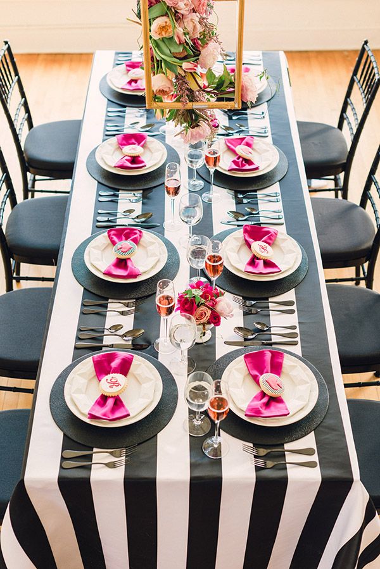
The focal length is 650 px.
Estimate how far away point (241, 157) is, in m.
2.775
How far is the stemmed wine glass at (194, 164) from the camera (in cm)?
264.6
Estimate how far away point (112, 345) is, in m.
2.062
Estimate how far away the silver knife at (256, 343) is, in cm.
207.6
